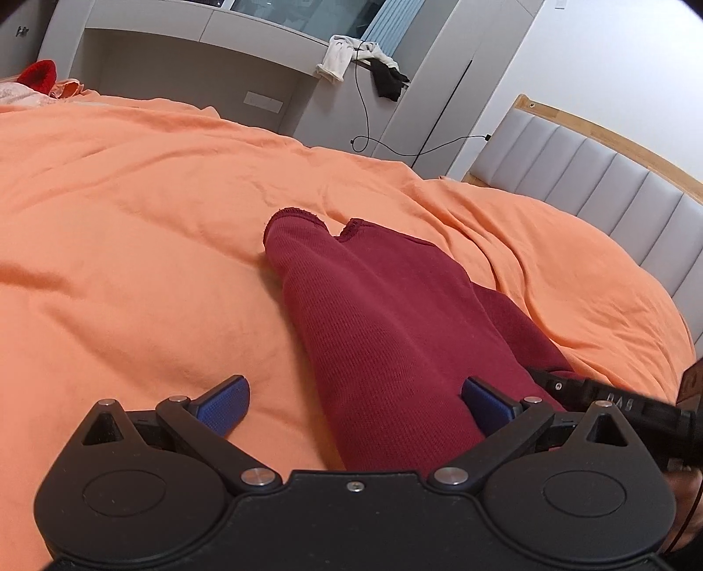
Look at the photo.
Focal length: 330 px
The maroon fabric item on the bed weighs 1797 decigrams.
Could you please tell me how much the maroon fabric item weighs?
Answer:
1797 decigrams
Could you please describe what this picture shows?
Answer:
A gripper's two dark jaws are at a maroon piece of fabric lying on a bed with an orange cover, with a padded headboard and a window area behind.
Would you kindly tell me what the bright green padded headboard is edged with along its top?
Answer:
The headboard is grey, not green; its top edge looks like wood.
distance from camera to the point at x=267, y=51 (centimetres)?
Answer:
Approximately 123.3 centimeters.
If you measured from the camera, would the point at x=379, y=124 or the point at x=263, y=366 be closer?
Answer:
Closer: the point at x=263, y=366
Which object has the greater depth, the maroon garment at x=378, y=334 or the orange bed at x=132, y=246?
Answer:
It would be the orange bed.
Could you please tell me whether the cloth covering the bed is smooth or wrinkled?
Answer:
The cloth covering the bed is wrinkled.
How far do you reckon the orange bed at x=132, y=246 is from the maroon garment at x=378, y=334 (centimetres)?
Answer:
Just about 15.7 centimeters.
